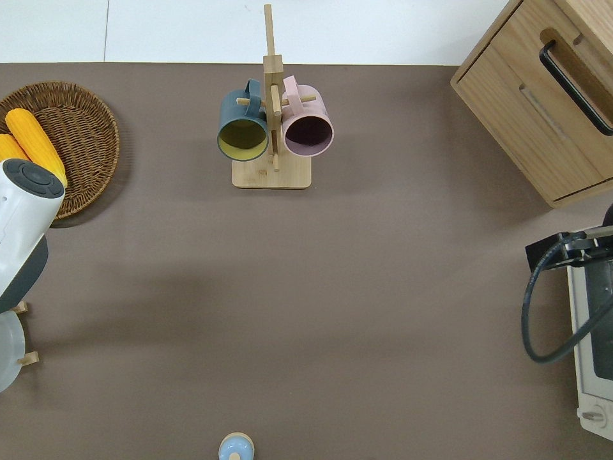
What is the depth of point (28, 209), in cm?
48.6
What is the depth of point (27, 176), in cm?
49.8
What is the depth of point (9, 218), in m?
0.472
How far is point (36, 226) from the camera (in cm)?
49.5
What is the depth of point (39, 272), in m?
0.495
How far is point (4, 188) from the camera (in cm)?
48.0
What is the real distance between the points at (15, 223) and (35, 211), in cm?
2.6
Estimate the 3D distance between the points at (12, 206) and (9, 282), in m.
0.082
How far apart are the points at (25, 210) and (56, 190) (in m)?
0.046
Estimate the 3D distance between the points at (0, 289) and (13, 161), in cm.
14.8
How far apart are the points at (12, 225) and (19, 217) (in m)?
0.011
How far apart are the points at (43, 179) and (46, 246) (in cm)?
7.8
